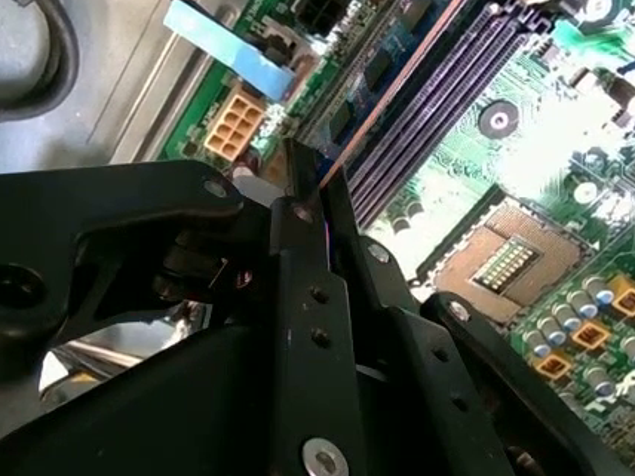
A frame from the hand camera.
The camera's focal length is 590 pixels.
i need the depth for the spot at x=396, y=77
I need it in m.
0.159 m
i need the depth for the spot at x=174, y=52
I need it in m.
0.171 m
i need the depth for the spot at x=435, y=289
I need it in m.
0.209 m
